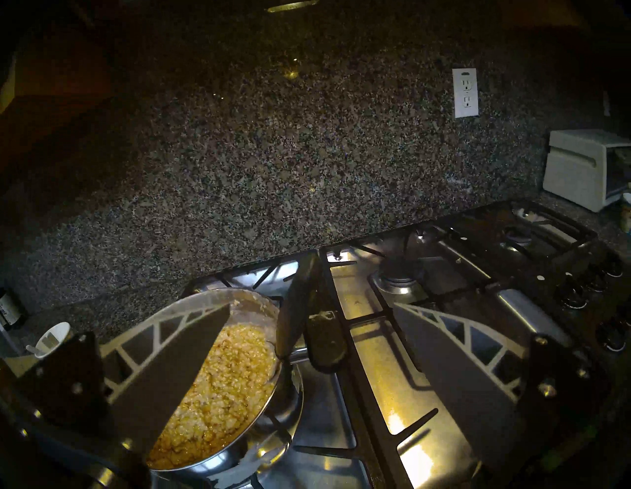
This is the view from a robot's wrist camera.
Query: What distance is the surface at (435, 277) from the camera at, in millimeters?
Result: Around 411 millimeters.
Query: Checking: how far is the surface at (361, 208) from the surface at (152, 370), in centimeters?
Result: Around 56.9 centimeters.
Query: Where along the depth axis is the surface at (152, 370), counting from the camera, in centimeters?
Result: Around 6.3 centimeters.
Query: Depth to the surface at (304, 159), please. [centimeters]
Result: Around 52.2 centimeters.
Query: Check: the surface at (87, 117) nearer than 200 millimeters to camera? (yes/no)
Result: No.
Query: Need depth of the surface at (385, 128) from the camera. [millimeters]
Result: Around 512 millimeters.
